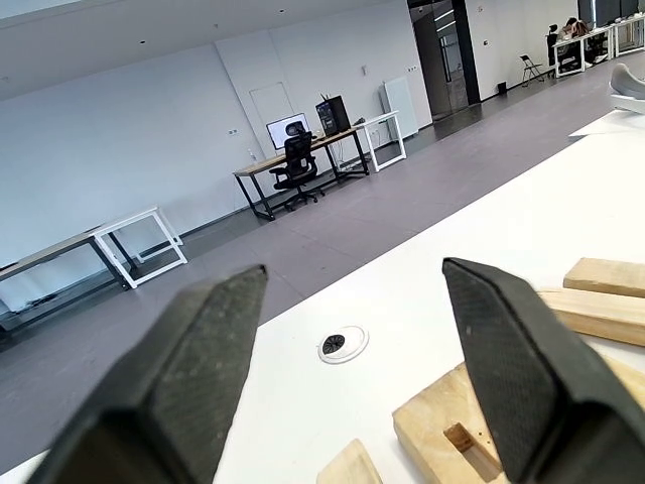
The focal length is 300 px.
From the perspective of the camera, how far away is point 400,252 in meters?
0.49

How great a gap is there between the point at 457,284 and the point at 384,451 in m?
0.19

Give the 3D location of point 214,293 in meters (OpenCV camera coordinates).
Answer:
(-0.026, 0.008, 0.069)

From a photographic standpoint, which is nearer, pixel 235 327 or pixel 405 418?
pixel 235 327

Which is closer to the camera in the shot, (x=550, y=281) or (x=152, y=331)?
(x=152, y=331)

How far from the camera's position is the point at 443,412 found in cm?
20.8

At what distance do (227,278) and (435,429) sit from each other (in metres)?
0.19

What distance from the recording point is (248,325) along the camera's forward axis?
0.09 meters

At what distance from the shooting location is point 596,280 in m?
0.26

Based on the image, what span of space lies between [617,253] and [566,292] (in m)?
0.11

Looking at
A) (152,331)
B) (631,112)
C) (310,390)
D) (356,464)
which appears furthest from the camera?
(631,112)

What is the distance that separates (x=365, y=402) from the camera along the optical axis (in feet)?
0.89

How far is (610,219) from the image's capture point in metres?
0.38

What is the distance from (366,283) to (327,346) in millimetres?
124

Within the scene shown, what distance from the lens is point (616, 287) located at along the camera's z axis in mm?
245

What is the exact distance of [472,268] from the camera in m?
0.08

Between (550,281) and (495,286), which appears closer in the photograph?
(495,286)

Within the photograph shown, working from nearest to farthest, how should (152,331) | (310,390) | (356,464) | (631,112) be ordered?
(152,331) < (356,464) < (310,390) < (631,112)

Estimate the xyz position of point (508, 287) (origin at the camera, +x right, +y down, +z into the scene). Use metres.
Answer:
(0.040, 0.007, 0.068)

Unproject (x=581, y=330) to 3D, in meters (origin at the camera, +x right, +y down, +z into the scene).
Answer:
(0.200, 0.059, 0.244)

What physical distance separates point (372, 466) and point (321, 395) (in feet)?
0.33

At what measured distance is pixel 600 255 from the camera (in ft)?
1.07
